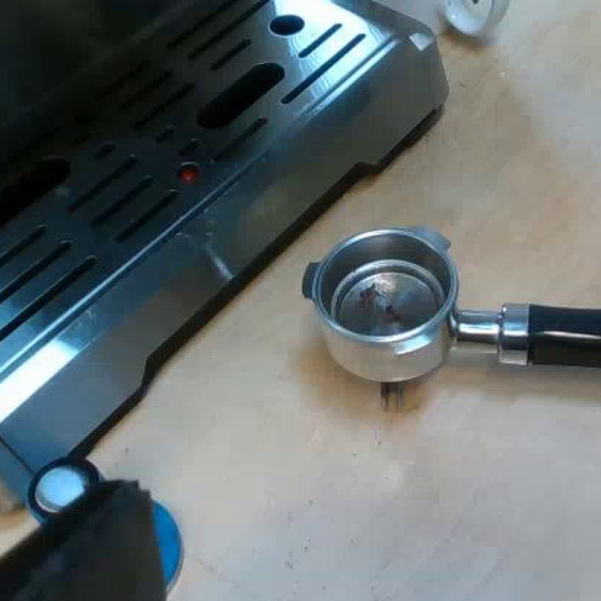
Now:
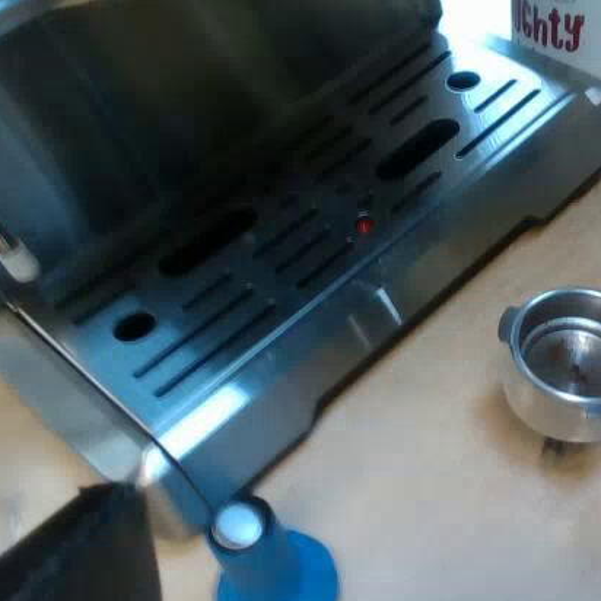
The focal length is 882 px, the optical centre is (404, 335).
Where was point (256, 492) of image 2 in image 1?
[88, 456]
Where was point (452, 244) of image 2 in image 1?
[282, 192]
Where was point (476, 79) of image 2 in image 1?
[300, 23]
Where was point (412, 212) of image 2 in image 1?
[238, 160]
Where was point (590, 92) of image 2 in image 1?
[414, 37]
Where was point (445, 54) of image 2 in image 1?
out of view
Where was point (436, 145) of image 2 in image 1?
[261, 90]
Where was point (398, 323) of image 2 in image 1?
[228, 276]
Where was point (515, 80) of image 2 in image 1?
[340, 25]
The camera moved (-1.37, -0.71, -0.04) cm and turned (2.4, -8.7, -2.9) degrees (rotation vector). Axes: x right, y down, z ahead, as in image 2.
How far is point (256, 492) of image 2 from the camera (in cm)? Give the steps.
Same point in image 1: (88, 456)
Lens distortion: small
Corrected for the turn = (88, 456) rotated by (-2.4, 8.7, 2.9) degrees = (225, 476)
Parallax in x = 225 − 256 = -31 px
Pixels from centre = 225 − 404 = -179 px
Depth = (focal length × move right − pixels from centre × move ahead) / parallax = (882 × (-1.37) − (-179) × (-0.04)) / (-31) = (-1208.34 − 7.16) / (-31) = -1215.5 / (-31) = 39.2 cm
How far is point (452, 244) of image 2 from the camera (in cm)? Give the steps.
Same point in image 1: (282, 192)
Lens distortion: small
Corrected for the turn = (282, 192) rotated by (-2.4, 8.7, 2.9) degrees = (423, 228)
Parallax in x = 423 − 452 = -29 px
Pixels from centre = 423 − 404 = 19 px
Depth = (focal length × move right − pixels from centre × move ahead) / parallax = (882 × (-1.37) − 19 × (-0.04)) / (-29) = (-1208.34 − (-0.76)) / (-29) = -1207.58 / (-29) = 41.6 cm
